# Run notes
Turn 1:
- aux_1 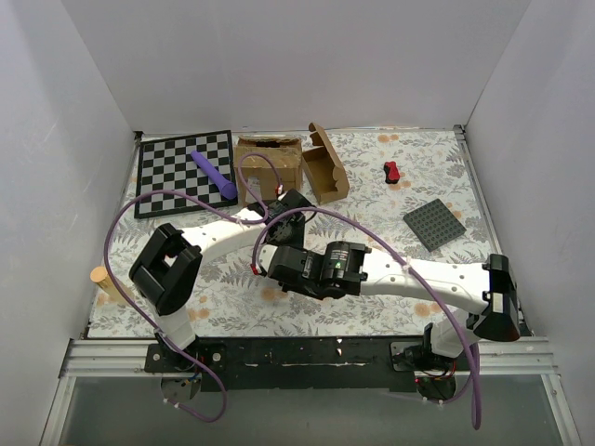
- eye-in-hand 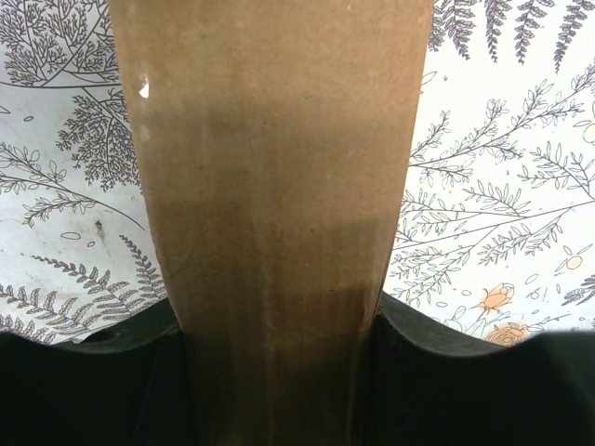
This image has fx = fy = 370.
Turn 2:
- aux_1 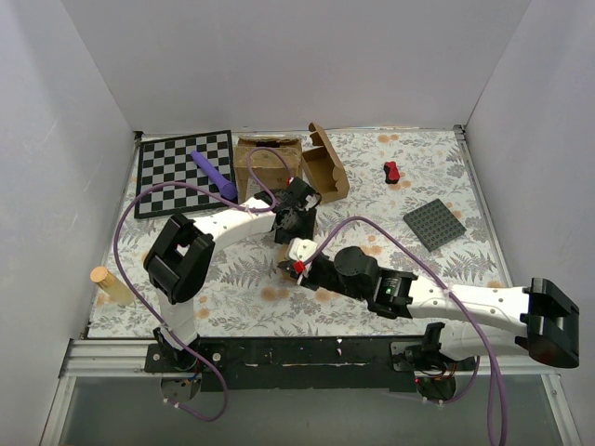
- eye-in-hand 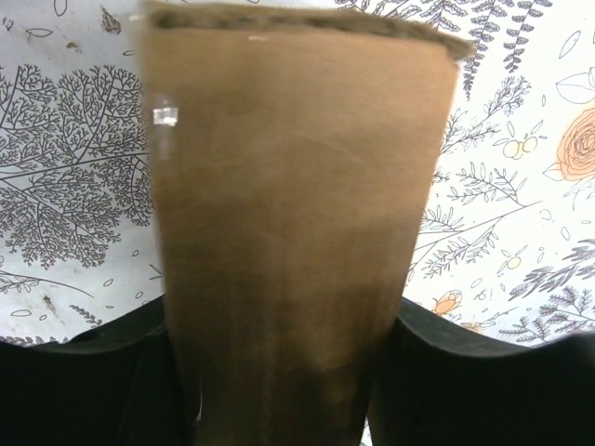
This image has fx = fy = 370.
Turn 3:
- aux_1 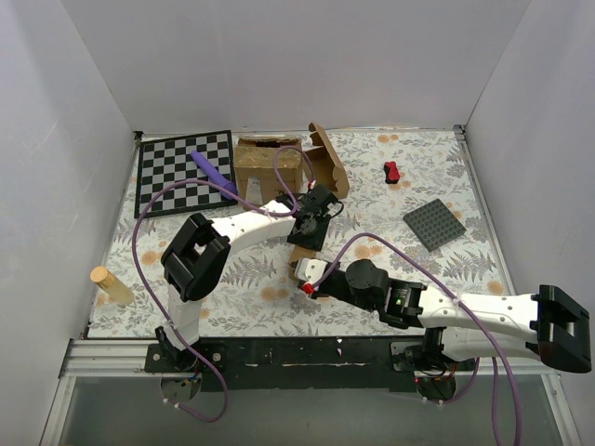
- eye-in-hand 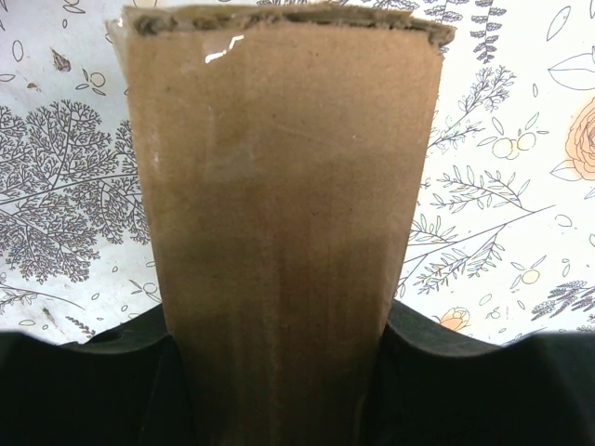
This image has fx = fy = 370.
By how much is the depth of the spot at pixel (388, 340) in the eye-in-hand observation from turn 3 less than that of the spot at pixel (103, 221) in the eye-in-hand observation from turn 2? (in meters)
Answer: 0.083 m
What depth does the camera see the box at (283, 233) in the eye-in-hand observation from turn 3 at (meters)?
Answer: 0.072 m
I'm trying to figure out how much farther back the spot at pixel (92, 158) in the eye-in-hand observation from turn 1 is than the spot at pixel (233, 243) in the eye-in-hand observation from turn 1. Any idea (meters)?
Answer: 0.071 m
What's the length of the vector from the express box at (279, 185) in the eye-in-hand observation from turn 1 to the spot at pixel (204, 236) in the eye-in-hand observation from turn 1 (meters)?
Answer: 0.022 m
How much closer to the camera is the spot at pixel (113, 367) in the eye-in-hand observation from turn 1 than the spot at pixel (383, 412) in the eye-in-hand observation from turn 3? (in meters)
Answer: 0.027 m
